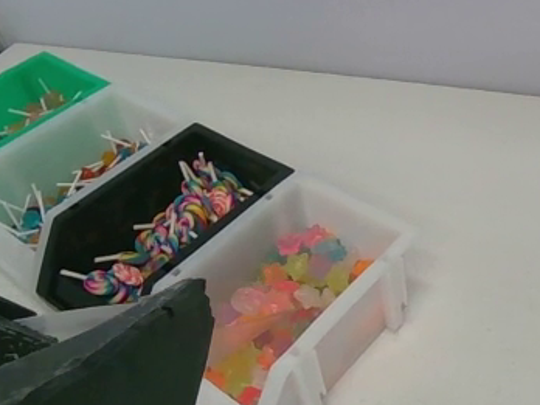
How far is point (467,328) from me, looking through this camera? It's roughly 478 mm from the lens.
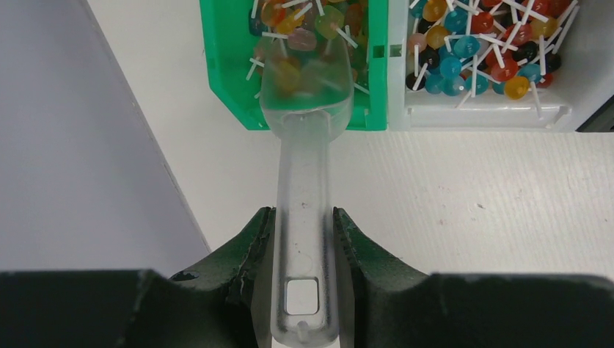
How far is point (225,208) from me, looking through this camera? It's roughly 371 mm from the lens.
